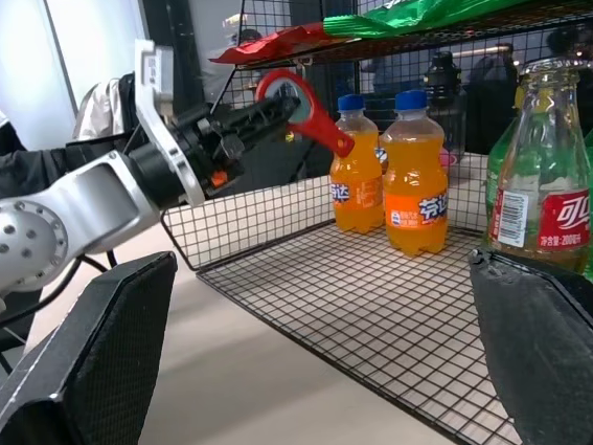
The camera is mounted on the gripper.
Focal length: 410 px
In three-dimensional space, how far apart are the red bottle opener at <302, 106> and pixel <318, 429>? [centimeters] Leave out the unit. Answer: 24.5
Report the depth value at pixel <363, 131>. [centimeters] Leave out the unit. Answer: 47.3
Give me the range from the camera to the red bottle opener at <302, 106>. [centimeters] Leave out the unit. Answer: 34.9
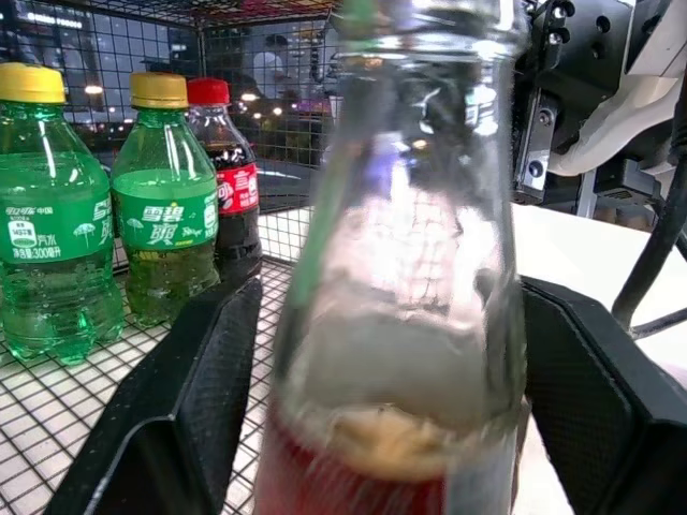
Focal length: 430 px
In three-dimensional space, how far apart are pixel <346, 105> and the green plastic bottles at <162, 205>? [centimeters] Leave out the unit. Answer: 20.4
Report the depth value at pixel <592, 18>. [centimeters] Leave out the unit. Answer: 14.0
Give me the range from the camera to the green plastic bottles at <162, 205>. [centimeters] Leave out the unit. Answer: 24.7
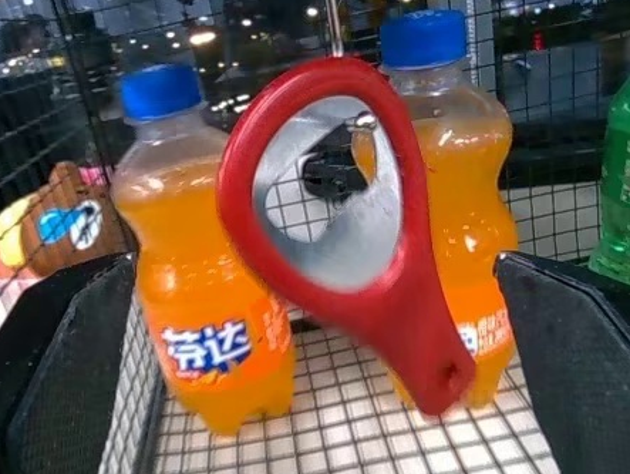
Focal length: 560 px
In three-dimensional space, how far apart are pixel <320, 413> and pixel <73, 469>? [centimeters] Leave out the unit. Answer: 20.7
Report the depth value at pixel <320, 413>. [centimeters] Leave out the unit. Answer: 26.6
Give me the range from the camera to pixel <605, 234>. [centimeters] Leave out the unit. Answer: 26.5
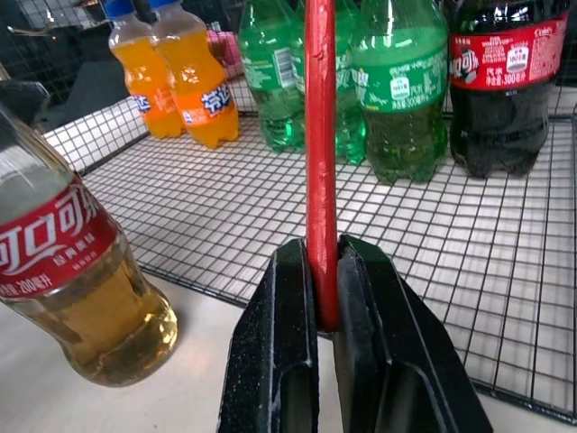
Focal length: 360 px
In three-dimensional space, how far apart are pixel <279, 331> and pixel <222, 124>? [centimeters] Leave out the unit. Answer: 38.0
Report the depth value at pixel <373, 106>. [centimeters] Leave out the unit. Answer: 25.2
Give me the range from the camera to the bottle at <73, 271>. [centimeters] Leave out the unit. Answer: 15.2
